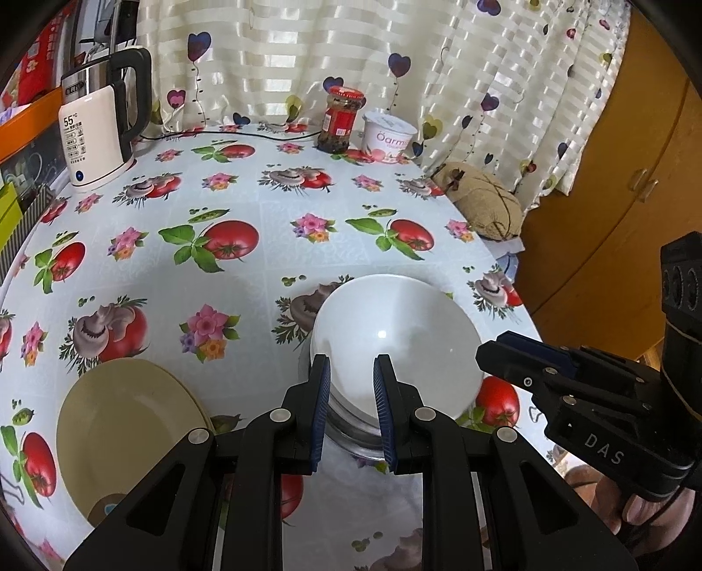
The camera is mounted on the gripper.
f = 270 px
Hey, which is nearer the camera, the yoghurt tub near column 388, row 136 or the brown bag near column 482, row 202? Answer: the yoghurt tub
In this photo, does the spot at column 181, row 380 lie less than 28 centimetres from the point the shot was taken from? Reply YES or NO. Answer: YES
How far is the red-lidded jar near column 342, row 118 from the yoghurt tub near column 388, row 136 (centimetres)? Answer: 9.8 centimetres
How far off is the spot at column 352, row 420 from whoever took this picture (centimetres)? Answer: 13.0 centimetres
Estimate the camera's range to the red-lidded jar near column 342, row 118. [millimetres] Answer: 426 millimetres
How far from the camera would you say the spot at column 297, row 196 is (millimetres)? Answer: 367 millimetres
